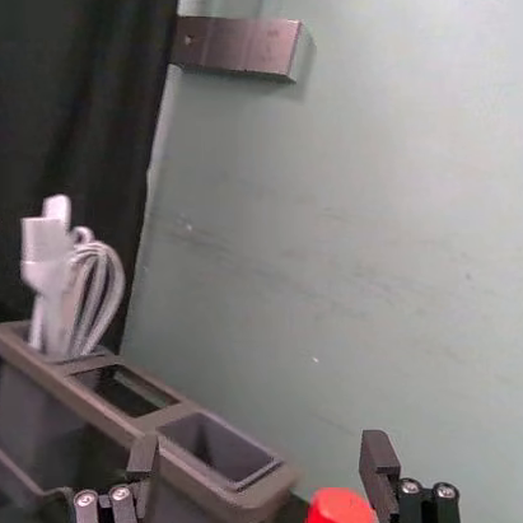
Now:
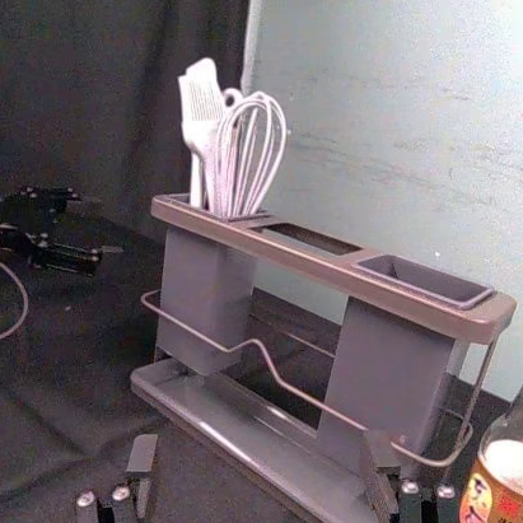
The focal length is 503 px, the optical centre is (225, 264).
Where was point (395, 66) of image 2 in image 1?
[286, 181]
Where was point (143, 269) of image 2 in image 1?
hidden
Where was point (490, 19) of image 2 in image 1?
[366, 154]
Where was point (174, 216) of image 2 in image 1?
[7, 352]
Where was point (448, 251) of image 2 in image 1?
[325, 357]
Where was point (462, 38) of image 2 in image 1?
[343, 167]
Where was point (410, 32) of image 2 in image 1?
[300, 153]
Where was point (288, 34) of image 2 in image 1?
[195, 137]
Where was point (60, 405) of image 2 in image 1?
out of view
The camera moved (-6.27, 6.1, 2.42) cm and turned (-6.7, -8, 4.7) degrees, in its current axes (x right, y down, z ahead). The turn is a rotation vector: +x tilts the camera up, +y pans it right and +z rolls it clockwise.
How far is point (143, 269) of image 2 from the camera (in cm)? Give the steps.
Same point in image 1: hidden, so can't triangulate
Depth ≈ 65.9 cm
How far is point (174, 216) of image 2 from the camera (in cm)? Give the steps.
Same point in image 1: (7, 352)
Lens distortion: small
Corrected for the turn = (7, 352) rotated by (6.7, 8, -4.7) degrees = (94, 303)
Disparity in y = 303 − 216 = 87 px
Pixels from centre = 303 − 264 = 39 px
Depth = (focal length × move down − pixels from centre × move ahead) ÷ disparity = (503 × 6.1 − 39 × 2.42) ÷ 87 = (3068.3 − 94.38) ÷ 87 = 2973.92 ÷ 87 = 34.2 cm
